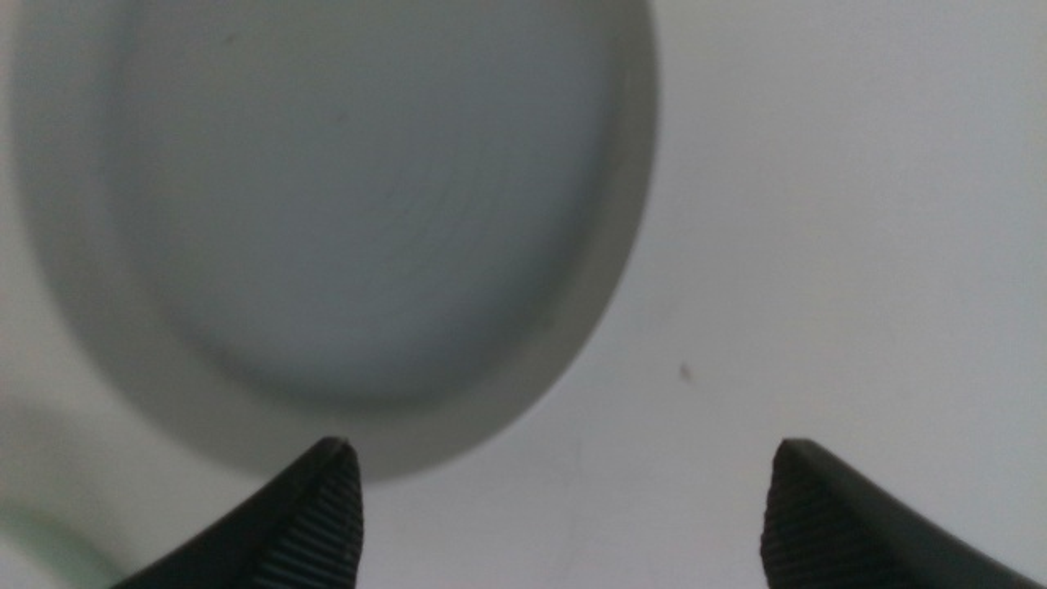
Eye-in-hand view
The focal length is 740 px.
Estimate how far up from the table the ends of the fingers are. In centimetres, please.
The drop is 8.0 cm.

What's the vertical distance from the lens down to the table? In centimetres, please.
It's 19.2 cm up.

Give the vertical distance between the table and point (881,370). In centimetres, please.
Its height is 0.0 cm.

